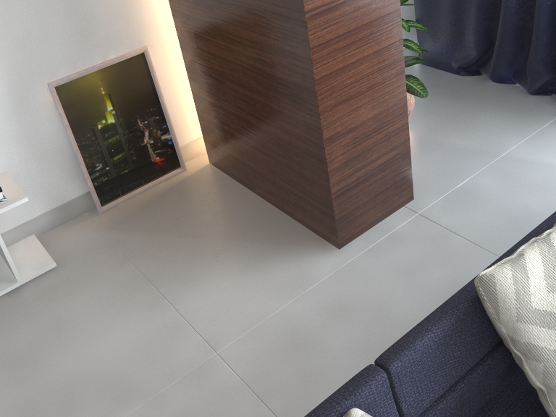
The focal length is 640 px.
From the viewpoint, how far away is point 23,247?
303 centimetres

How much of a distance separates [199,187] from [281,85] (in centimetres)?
98

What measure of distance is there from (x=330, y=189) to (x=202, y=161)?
114 cm

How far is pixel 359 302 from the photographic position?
8.02 feet

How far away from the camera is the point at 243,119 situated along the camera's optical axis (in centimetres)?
285

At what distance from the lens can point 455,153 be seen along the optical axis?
312 cm

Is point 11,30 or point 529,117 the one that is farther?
point 529,117

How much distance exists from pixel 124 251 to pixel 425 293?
134 centimetres

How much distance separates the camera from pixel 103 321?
102 inches

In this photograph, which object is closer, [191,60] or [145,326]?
[145,326]

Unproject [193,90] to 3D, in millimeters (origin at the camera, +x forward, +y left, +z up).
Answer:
(3145, 420, 587)

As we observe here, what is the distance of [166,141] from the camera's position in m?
3.29

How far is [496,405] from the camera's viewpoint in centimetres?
167

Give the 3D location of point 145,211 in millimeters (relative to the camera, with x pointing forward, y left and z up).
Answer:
(3160, 645, -12)

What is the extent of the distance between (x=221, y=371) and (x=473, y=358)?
1001mm

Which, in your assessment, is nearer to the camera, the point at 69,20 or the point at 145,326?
the point at 145,326

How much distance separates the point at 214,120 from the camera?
3113 millimetres

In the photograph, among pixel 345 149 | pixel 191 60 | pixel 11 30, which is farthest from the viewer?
pixel 191 60

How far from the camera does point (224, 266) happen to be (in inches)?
108

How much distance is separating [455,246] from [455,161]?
625mm

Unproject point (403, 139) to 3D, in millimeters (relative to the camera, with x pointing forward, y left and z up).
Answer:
(2674, -531, 291)

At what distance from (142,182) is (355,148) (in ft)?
4.16

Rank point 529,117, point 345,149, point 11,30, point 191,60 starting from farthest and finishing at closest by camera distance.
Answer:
point 529,117 → point 191,60 → point 11,30 → point 345,149
